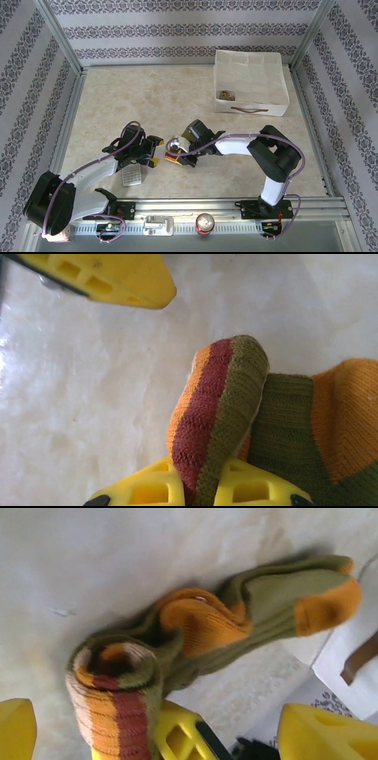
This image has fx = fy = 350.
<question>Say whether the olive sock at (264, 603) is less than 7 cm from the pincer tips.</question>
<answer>no</answer>
